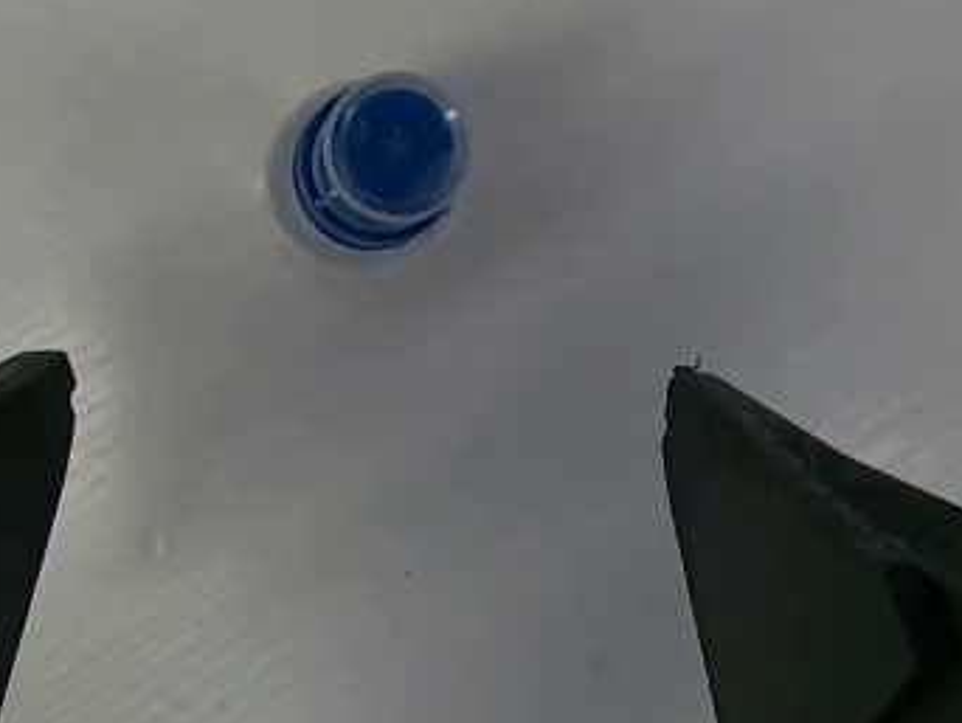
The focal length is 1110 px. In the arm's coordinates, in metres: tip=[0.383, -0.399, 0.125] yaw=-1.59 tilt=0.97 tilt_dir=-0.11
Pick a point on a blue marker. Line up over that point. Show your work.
Blue marker: at (383, 150)
Spot straight below the gripper: (317, 373)
Offset right in the picture ≈ 0.000 m
Offset up in the picture ≈ 0.028 m
Picture right, in the arm's axes = (cos(yaw), sin(yaw)) = (cos(-1.59), sin(-1.59)) = (-0.019, -1.000)
Picture up, in the arm's axes = (-sin(yaw), cos(yaw)) = (1.000, -0.019)
Move = offset right * picture right + offset up * picture up = 0.000 * (-0.019, -1.000) + 0.028 * (1.000, -0.019) = (0.028, -0.001) m
Target = tip + move = (0.383, -0.399) + (0.028, -0.001) = (0.411, -0.400) m
Length of the move = sqrt(0.028^2 + (-0.001)^2) = 0.028 m
Already lined up (within 0.02 m)? 0.028 >= 0.02, so no
